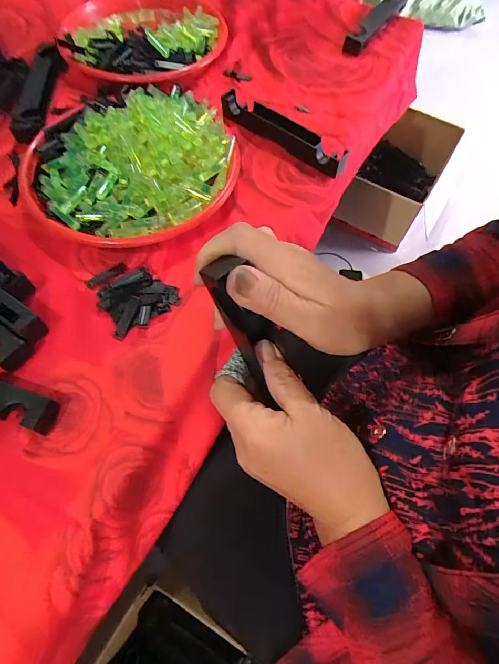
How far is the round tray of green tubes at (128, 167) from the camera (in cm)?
45.3
